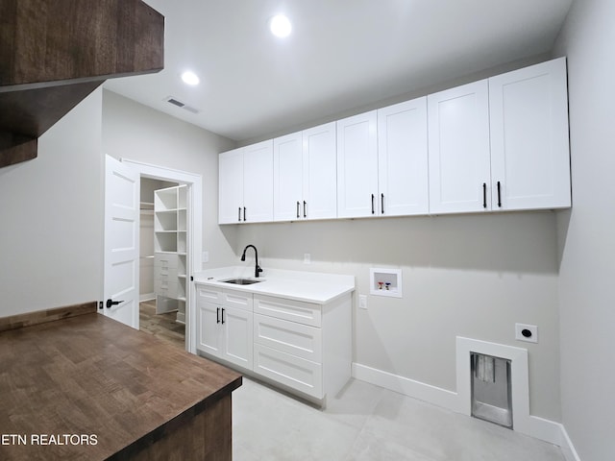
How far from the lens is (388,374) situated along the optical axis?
234 centimetres

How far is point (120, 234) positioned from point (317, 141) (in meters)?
1.89

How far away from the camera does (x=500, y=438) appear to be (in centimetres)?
176

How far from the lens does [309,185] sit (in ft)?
8.39

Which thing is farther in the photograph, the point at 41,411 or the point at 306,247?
the point at 306,247

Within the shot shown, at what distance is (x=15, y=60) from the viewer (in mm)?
459

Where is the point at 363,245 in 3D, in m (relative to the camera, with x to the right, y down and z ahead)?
(0.55, 0.15, 2.53)

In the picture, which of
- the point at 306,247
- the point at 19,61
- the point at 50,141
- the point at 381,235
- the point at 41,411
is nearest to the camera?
the point at 19,61

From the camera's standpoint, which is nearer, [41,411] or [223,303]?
[41,411]

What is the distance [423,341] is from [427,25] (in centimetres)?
230

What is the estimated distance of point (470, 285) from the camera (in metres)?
2.03

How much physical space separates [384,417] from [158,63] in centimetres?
246

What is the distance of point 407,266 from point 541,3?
6.05 ft

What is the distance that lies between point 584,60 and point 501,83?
0.43 metres

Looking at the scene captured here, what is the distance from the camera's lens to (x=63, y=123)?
135 centimetres

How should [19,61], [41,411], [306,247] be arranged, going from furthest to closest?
1. [306,247]
2. [41,411]
3. [19,61]

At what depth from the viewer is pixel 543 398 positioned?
1.78m

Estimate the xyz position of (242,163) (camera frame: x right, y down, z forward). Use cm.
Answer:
(-77, -79, 307)

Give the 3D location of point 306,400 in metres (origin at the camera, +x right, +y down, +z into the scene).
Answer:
(-0.01, 1.42, 2.18)

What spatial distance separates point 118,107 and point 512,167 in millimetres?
3216

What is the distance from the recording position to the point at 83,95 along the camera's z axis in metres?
0.75

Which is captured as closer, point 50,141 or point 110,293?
point 50,141

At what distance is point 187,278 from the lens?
10.00 feet
